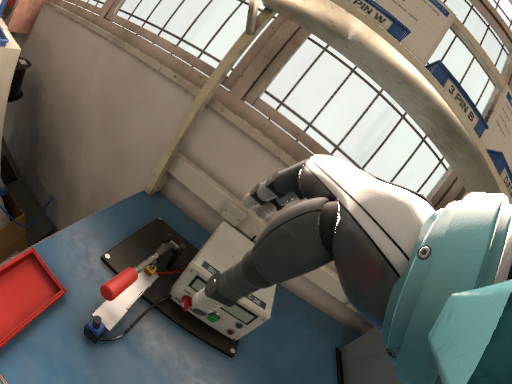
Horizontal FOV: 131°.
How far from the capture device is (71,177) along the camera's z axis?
0.87 meters

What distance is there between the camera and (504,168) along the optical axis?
0.30 metres

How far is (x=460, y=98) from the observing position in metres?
0.30

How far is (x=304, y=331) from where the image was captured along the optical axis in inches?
25.00

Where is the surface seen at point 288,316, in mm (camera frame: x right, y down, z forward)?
(107, 412, 658)

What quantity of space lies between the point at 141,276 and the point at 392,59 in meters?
0.69

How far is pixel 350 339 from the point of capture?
725 millimetres

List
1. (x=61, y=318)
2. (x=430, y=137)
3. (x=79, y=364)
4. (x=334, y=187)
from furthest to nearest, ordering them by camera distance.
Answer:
(x=430, y=137), (x=61, y=318), (x=79, y=364), (x=334, y=187)

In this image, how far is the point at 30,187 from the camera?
1001 mm

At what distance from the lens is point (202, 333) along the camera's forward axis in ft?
1.39

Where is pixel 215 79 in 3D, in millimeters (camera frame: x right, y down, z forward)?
(-114, -316, 569)

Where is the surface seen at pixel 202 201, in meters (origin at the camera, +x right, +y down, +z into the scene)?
(-0.185, 0.033, 0.758)

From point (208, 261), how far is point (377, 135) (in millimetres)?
1454

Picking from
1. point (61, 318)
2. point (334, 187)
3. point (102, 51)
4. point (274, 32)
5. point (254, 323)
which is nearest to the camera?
point (334, 187)

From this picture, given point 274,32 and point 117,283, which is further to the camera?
point 274,32

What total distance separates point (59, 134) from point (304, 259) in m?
1.31

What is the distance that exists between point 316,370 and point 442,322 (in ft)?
2.37

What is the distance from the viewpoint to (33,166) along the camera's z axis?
93.8 cm

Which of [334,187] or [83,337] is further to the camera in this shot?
[83,337]

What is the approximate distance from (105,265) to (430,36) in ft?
3.47

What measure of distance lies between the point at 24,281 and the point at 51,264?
0.255 ft

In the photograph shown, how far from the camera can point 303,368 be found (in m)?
0.49

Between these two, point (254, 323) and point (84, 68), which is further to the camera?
point (84, 68)
